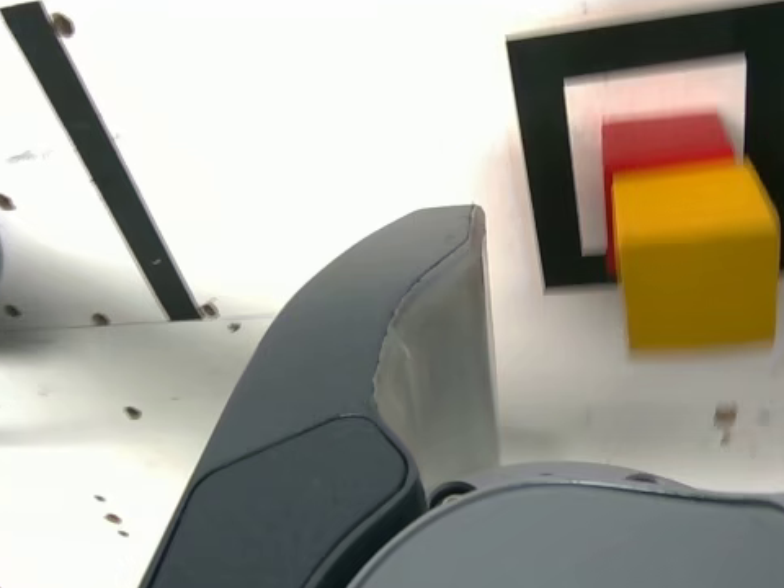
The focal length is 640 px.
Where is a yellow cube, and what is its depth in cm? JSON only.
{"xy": [698, 224], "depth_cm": 16.9}
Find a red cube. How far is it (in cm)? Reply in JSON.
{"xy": [636, 142], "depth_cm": 21.0}
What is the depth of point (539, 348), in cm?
29.3
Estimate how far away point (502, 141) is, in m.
0.242
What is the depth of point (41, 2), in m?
0.239
